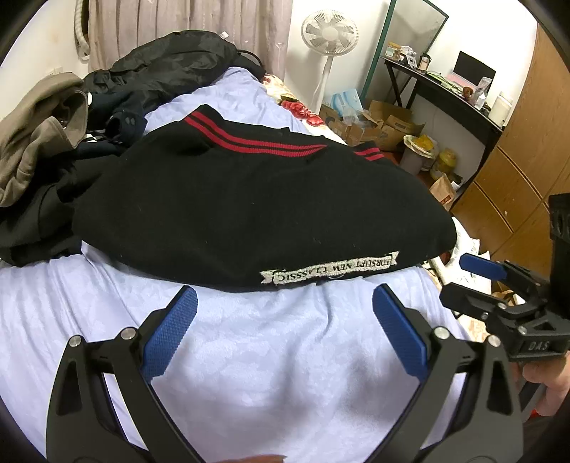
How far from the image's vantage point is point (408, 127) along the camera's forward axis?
129.0 cm

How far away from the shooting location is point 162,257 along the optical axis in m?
0.192

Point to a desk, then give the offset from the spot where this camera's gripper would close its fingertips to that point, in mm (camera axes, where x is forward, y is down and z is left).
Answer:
(438, 89), offset (733, -888, -947)

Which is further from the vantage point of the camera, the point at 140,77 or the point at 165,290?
the point at 140,77

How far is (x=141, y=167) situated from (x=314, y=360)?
30.3 cm

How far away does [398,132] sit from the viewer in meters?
1.319

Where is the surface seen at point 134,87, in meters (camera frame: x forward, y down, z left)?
(0.424, -0.417, 0.435)

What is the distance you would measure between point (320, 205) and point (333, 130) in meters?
1.454

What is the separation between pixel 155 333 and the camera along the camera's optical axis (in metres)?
0.069

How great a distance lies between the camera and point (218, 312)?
0.666 feet

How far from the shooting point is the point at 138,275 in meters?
0.201

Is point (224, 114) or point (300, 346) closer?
point (300, 346)

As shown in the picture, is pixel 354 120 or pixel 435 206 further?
pixel 354 120

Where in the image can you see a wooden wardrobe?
(516, 171)

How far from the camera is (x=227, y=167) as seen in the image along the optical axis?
1.024ft

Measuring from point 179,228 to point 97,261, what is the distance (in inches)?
5.14

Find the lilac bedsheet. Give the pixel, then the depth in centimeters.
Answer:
[270, 356], 17.7 centimeters

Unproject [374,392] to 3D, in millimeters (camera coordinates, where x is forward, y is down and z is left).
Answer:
(169, 173, -97)

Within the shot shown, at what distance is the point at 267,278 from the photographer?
22.3 centimetres

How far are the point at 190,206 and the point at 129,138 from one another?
0.885ft

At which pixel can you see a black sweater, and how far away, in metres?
(249, 203), 0.266 metres

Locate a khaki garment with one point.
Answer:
(36,128)
